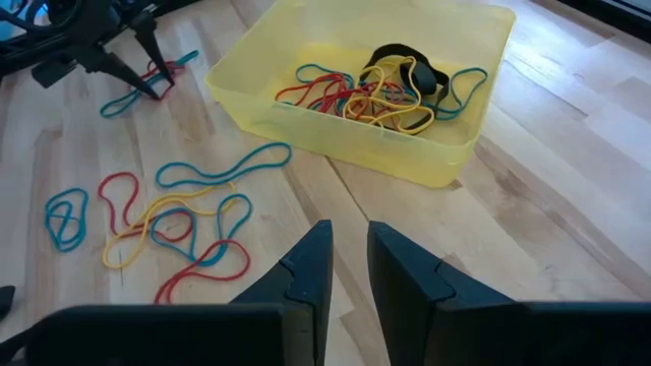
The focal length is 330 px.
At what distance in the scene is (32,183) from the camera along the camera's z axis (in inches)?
14.50

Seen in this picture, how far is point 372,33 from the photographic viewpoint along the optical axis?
0.395 m

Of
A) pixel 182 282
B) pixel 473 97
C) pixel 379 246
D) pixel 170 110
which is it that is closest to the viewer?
pixel 379 246

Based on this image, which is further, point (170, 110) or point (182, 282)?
point (170, 110)

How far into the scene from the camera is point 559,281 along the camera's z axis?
9.10 inches

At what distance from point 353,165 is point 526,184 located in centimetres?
14.9

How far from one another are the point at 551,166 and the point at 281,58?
308mm

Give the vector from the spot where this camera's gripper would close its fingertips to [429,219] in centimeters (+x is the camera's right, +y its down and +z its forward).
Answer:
(7.7, 1.3, 16.4)

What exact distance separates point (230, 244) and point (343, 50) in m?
0.278

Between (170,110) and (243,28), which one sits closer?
(170,110)

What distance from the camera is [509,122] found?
1.040ft

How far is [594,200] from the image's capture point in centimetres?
26.0

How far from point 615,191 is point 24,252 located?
0.526m

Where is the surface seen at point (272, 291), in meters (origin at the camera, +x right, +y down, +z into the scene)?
(-0.010, 0.021, 0.062)

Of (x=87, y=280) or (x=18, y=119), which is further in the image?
(x=18, y=119)

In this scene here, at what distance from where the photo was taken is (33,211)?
34.3 cm

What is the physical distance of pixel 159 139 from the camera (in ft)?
1.239

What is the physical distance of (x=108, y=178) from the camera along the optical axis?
1.162ft

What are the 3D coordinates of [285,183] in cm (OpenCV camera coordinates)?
(-3.7, 0.2, 31.6)

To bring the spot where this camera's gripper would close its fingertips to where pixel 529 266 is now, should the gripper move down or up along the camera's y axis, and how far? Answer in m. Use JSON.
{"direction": "down", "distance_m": 0.044}

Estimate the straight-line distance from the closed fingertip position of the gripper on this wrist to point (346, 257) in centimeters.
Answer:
16.2

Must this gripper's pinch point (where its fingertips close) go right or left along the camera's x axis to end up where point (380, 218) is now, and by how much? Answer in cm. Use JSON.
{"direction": "right", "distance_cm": 3.7}

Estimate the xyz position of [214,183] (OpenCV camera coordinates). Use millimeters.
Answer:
(-109, 2, 328)

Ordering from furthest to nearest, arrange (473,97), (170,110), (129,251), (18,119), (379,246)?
(18,119) > (170,110) > (473,97) > (129,251) > (379,246)

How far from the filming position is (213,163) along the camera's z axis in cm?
34.4

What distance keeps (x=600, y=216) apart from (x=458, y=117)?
142 millimetres

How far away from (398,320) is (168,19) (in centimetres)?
61.9
